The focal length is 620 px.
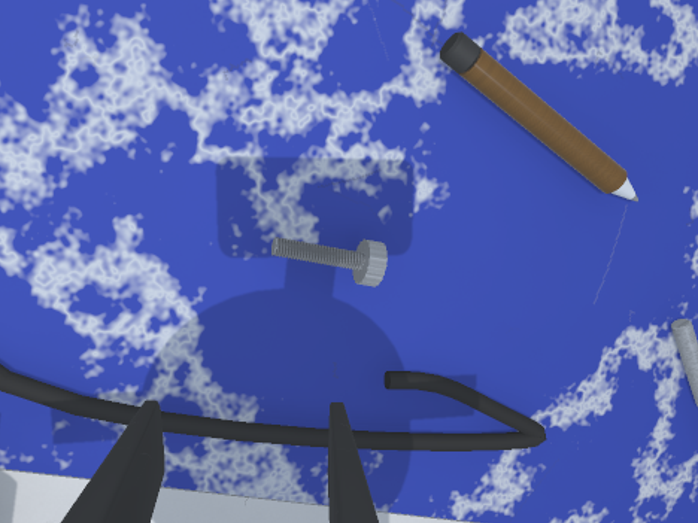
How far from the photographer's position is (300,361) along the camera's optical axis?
0.673 feet

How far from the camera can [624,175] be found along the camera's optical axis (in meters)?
0.216

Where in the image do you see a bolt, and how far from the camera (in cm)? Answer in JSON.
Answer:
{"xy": [358, 260], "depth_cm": 19.3}

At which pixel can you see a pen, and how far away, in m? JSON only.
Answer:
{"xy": [534, 115], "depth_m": 0.201}

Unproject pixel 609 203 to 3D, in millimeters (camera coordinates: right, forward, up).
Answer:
(94, 228, 21)

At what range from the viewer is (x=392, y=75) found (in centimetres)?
19.4

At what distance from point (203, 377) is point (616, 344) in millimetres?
156

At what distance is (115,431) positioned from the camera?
19.1cm

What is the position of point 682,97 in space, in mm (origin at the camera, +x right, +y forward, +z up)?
(119, 228, 59)

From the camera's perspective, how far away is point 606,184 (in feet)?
0.709

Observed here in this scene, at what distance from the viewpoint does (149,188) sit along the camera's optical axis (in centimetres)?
17.9

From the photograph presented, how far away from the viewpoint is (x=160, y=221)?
18.2 centimetres

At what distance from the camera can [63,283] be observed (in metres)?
0.177
